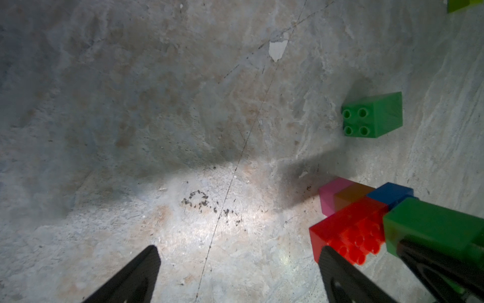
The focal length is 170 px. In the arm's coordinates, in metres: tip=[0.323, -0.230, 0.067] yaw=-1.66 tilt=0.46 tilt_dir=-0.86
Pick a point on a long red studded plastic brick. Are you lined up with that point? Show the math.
Long red studded plastic brick: at (350, 230)
Going straight down, the gripper lands at: (217, 205)
Gap right in the picture ~ 0.088 m
Gap up in the picture ~ -0.007 m
Picture right, in the arm's axes = (cos(yaw), sin(yaw)) = (cos(-1.66), sin(-1.66)) = (-0.089, -0.996)
Picture up, in the arm's axes = (-sin(yaw), cos(yaw)) = (0.996, -0.089)
Move = gap right * picture right + gap up * picture up = 0.088 * (-0.089, -0.996) + (-0.007) * (0.996, -0.089) = (-0.015, -0.087) m
Target = tip + move = (0.323, -0.230) + (-0.015, -0.087) = (0.308, -0.317) m
Distance to move = sqrt((-0.015)**2 + (-0.087)**2) = 0.088 m
Lined up (within 0.02 m)? 0.088 >= 0.02, so no
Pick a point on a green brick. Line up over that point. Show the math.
Green brick: at (372, 116)
Going straight down, the gripper lands at: (217, 205)
Gap right in the picture ~ 0.140 m
Gap up in the picture ~ 0.073 m
Picture right, in the arm's axes = (cos(yaw), sin(yaw)) = (cos(-1.66), sin(-1.66)) = (-0.089, -0.996)
Picture up, in the arm's axes = (-sin(yaw), cos(yaw)) = (0.996, -0.089)
Move = gap right * picture right + gap up * picture up = 0.140 * (-0.089, -0.996) + 0.073 * (0.996, -0.089) = (0.060, -0.146) m
Target = tip + move = (0.323, -0.230) + (0.060, -0.146) = (0.383, -0.376) m
Distance to move = sqrt(0.060**2 + (-0.146)**2) = 0.158 m
Lined up already (within 0.02 m)? 0.158 >= 0.02, so no
